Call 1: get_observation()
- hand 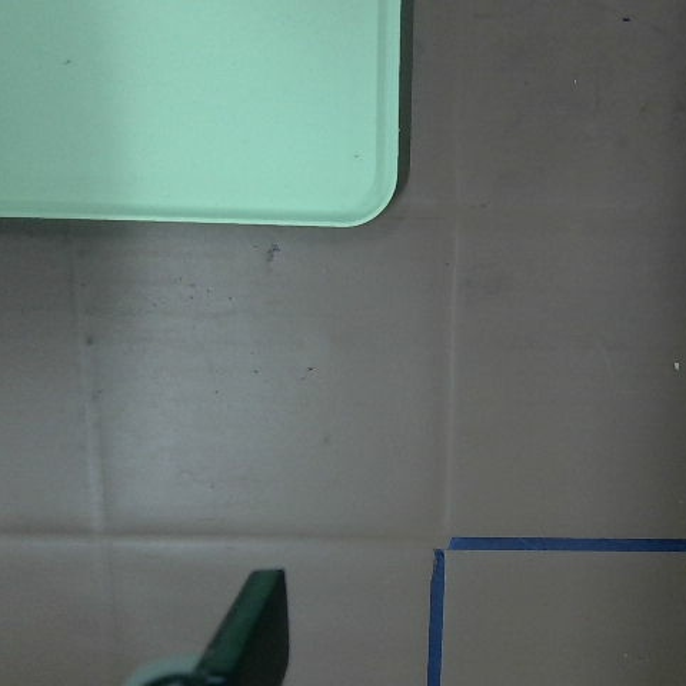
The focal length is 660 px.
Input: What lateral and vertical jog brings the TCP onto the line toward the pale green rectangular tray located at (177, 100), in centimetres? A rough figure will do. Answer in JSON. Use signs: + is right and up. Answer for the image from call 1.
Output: {"right_cm": -18, "up_cm": 18}
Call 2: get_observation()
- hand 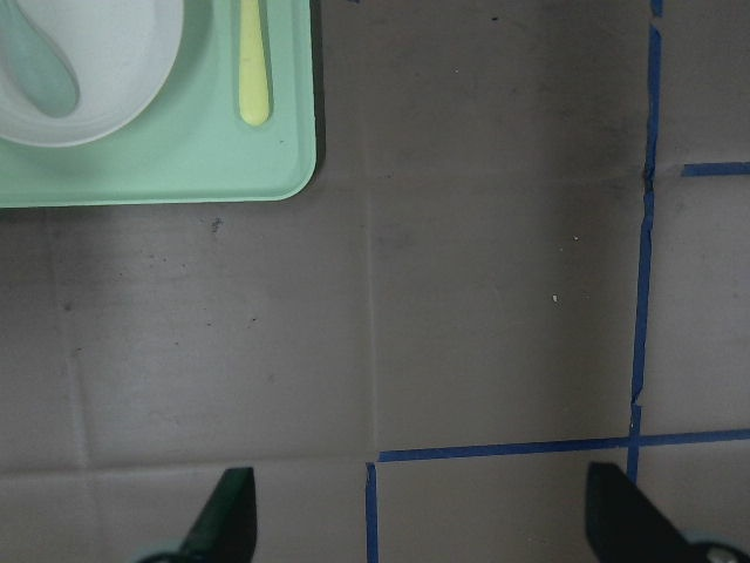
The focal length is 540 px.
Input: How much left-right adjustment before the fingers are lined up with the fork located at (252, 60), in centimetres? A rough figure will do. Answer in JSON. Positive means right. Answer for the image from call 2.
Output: {"right_cm": -11}
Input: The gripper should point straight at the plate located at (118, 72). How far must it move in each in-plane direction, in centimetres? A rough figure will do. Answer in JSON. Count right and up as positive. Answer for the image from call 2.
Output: {"right_cm": -21, "up_cm": 19}
